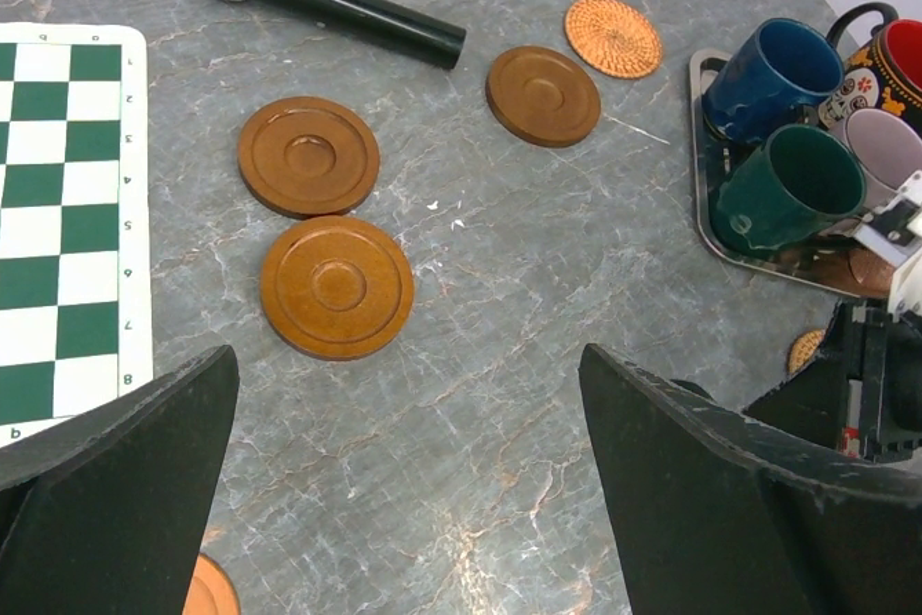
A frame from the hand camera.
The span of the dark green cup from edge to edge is 83 mm.
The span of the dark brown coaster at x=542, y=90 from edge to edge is 108 mm.
